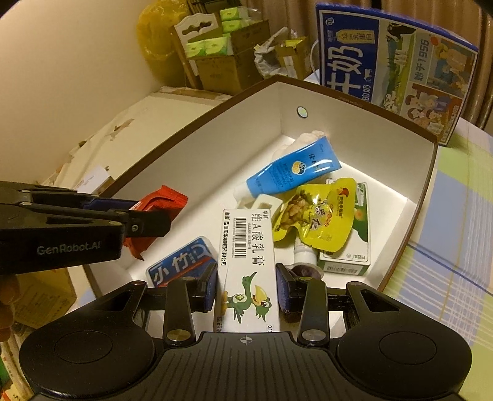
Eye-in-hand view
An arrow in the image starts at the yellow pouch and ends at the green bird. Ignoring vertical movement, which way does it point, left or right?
left
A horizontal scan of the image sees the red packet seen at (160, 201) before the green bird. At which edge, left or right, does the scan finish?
right
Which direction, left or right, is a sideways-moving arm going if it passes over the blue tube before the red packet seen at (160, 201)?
left
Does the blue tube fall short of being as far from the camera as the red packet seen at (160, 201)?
no
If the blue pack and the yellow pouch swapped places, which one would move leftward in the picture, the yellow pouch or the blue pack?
the yellow pouch
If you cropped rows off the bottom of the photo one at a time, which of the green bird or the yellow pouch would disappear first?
the green bird
